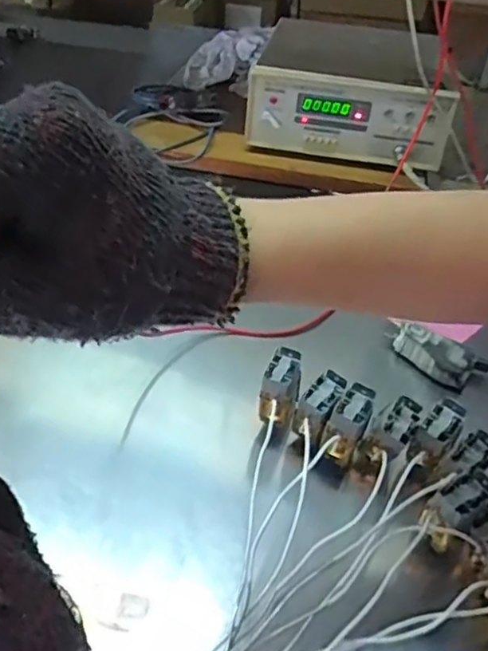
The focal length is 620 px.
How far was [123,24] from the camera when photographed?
1421mm

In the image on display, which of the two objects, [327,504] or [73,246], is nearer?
[73,246]

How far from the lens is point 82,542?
101.3 cm

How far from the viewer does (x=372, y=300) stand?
0.308 meters

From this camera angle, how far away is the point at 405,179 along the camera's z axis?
2.727 ft

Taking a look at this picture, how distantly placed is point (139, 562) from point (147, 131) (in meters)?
0.682

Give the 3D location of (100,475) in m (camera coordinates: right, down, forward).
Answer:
(-0.237, 0.242, 1.050)

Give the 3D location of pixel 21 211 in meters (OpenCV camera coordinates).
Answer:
(-0.064, -0.032, 0.172)

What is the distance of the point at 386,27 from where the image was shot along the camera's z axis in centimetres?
96.3

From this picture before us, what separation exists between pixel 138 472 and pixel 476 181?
708mm

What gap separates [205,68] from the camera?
105.8 cm

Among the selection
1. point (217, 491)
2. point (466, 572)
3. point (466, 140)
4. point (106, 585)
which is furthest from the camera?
point (217, 491)

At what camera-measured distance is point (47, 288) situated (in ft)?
0.609

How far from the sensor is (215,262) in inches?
9.26

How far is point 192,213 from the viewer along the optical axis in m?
0.231

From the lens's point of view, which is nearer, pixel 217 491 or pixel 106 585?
pixel 106 585

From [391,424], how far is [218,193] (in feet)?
0.930

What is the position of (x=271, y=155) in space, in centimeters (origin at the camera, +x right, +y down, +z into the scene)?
(4.0, -24.3, 86.8)

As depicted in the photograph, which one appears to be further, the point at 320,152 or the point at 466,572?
the point at 320,152

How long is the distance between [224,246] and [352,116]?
0.658 meters

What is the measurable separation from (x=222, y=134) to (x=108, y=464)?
22.44 inches

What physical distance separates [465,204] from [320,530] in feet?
0.881

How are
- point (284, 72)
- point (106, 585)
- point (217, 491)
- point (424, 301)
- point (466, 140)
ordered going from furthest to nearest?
point (217, 491)
point (106, 585)
point (466, 140)
point (284, 72)
point (424, 301)
